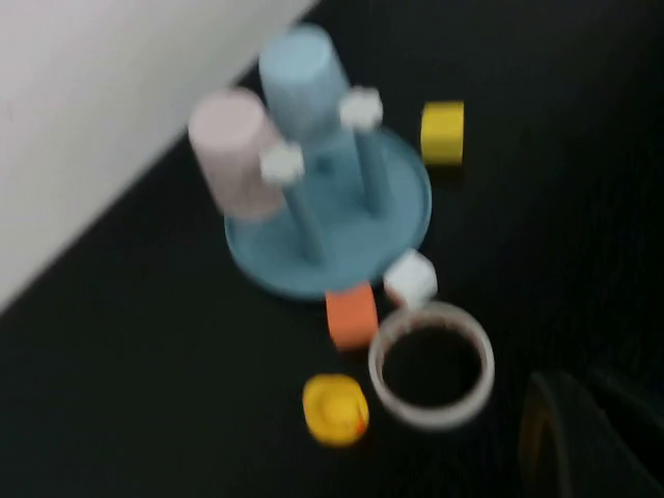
How far away from the viewer does the point at x=554, y=306 sit?
Answer: 54.2 centimetres
From where the camera stands, is the point at x=587, y=483 or the point at x=439, y=187 closer?
Answer: the point at x=587, y=483
How far into the scene is the point at x=162, y=227, counting from the camera?
Answer: 67.4 centimetres
